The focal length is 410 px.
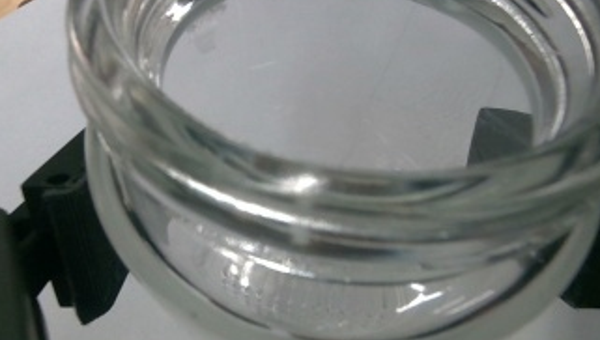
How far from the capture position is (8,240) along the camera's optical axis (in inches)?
2.50

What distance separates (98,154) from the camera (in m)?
0.08

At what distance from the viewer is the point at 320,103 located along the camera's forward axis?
0.23 metres

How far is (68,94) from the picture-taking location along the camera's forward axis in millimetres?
271

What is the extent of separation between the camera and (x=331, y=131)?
0.714 feet

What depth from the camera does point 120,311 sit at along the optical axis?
0.19m

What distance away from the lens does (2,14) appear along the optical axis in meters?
0.35

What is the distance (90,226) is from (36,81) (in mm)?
260

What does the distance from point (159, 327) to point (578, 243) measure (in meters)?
0.17

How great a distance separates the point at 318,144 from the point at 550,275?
0.15 m

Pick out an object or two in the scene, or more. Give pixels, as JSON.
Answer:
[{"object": "jar", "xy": [363, 157]}]

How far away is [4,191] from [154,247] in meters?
0.20

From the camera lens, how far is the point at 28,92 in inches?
10.67

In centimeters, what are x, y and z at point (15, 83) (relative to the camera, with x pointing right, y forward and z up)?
(-19.8, 27.6, 6.1)

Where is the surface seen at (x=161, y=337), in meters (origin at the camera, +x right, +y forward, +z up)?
(-0.062, 0.181, -0.075)
